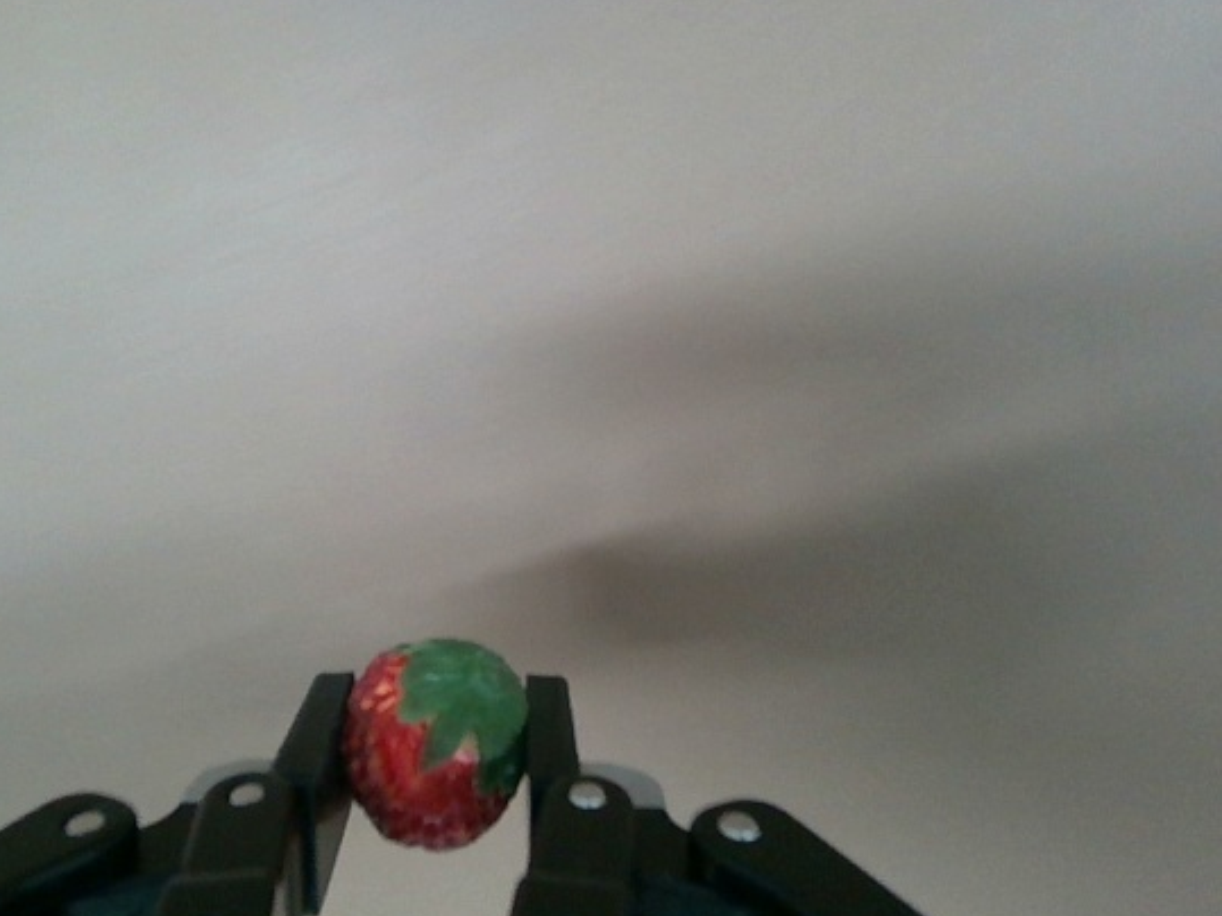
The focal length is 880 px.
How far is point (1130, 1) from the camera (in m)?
0.19
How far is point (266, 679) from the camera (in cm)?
24.7
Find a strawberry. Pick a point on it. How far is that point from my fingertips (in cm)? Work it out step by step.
Where the fingertips would meet: pixel (444, 726), depth ≈ 16.4 cm
Strawberry: pixel (434, 742), depth ≈ 13.6 cm
Ahead = object depth - fingertip depth = 13.6 - 16.4 = -2.8 cm
Right of the fingertips ≈ 0.0 cm
Down from the fingertips ≈ -0.8 cm
Distance = √(ahead² + right² + down²) = √((-2.8)² + 0.0² + (-0.8)²) = 2.9 cm
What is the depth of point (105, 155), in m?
0.22
